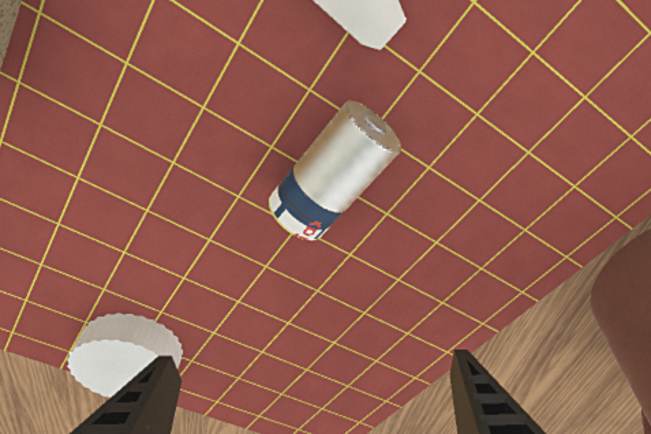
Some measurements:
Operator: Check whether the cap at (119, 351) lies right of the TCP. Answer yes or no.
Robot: No
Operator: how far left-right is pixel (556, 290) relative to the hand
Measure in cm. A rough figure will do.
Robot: right by 11
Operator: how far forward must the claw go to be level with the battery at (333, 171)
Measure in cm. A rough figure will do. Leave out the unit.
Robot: 8
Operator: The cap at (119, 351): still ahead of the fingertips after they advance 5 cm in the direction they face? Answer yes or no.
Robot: Yes
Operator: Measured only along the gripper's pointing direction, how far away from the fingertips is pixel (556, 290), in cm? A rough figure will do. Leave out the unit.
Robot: 10
